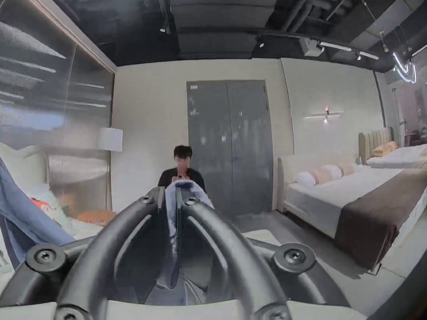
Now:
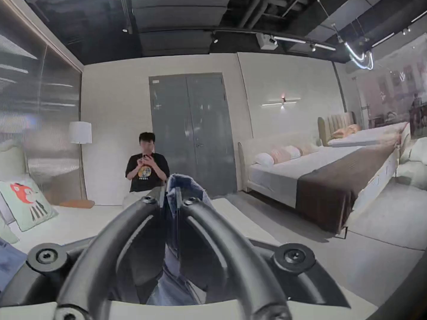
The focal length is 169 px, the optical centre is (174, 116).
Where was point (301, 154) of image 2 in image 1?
[342, 175]
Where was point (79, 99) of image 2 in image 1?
[110, 101]
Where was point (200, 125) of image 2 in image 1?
[240, 137]
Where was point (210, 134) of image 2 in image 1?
[250, 148]
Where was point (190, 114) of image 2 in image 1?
[230, 124]
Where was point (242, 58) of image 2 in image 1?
[286, 64]
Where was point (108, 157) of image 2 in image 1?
[139, 164]
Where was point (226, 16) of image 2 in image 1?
[271, 18]
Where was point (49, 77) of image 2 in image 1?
[79, 77]
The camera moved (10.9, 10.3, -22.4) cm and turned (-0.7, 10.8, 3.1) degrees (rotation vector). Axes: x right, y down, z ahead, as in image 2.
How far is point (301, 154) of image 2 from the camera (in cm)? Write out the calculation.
Same point in image 1: (342, 175)
Lens distortion: too large to triangulate
Estimated depth ≈ 243.4 cm
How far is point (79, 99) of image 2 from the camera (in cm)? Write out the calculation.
Same point in image 1: (110, 101)
Lens distortion: too large to triangulate
Estimated depth ≈ 298.3 cm
